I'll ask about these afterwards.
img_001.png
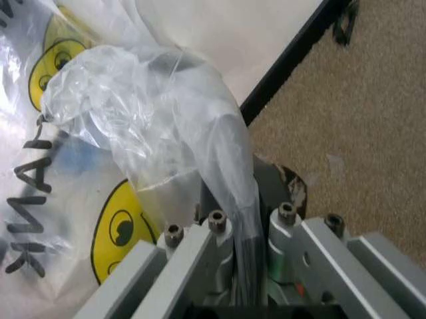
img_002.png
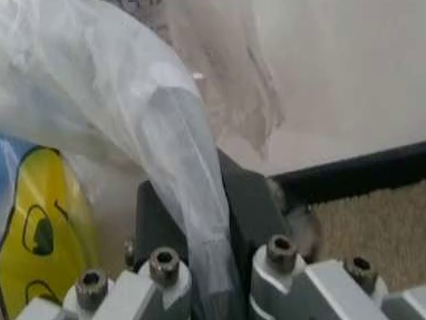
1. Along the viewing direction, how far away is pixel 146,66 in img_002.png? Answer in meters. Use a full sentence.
The picture puts pixel 146,66 in img_002.png at a depth of 0.111 m.
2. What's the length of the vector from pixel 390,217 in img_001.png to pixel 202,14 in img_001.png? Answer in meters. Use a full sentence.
In the real scene, pixel 390,217 in img_001.png and pixel 202,14 in img_001.png are separated by 0.382 m, point to point.
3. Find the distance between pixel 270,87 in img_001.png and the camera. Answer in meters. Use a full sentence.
The z-distance from the camera to pixel 270,87 in img_001.png is 0.498 m.
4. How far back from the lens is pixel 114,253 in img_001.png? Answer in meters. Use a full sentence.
The depth at pixel 114,253 in img_001.png is 0.176 m.
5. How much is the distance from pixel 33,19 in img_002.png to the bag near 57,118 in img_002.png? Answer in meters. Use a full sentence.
Measured point to point, pixel 33,19 in img_002.png and the bag near 57,118 in img_002.png are 0.028 m apart.
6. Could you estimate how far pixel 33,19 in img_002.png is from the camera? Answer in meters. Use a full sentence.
The camera is separated from pixel 33,19 in img_002.png by 0.121 m.
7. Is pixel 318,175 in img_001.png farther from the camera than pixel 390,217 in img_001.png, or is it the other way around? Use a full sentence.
Between pixel 318,175 in img_001.png and pixel 390,217 in img_001.png, the one lying at greater depth is pixel 318,175 in img_001.png.
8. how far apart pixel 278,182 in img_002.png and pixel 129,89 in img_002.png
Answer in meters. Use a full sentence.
The distance separating pixel 278,182 in img_002.png and pixel 129,89 in img_002.png is roughly 0.432 m.
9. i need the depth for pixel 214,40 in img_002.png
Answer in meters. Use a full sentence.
Looking through the camera, pixel 214,40 in img_002.png is about 0.278 m away.
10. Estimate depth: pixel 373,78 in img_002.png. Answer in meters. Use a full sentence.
Pixel 373,78 in img_002.png has a depth from the camera of 0.444 m.
